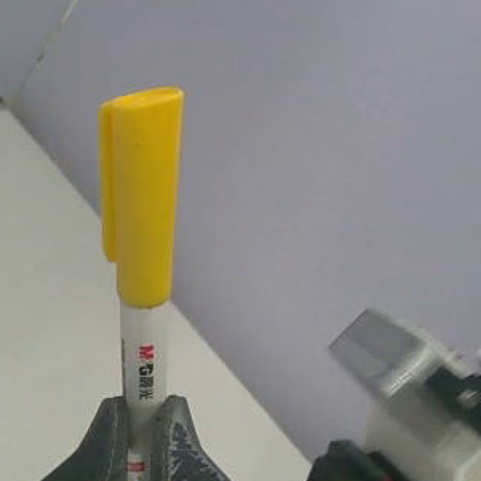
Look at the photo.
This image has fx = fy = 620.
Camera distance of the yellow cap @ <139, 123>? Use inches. 4.1 in
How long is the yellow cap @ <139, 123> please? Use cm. 4.2 cm
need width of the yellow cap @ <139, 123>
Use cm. 1.4 cm
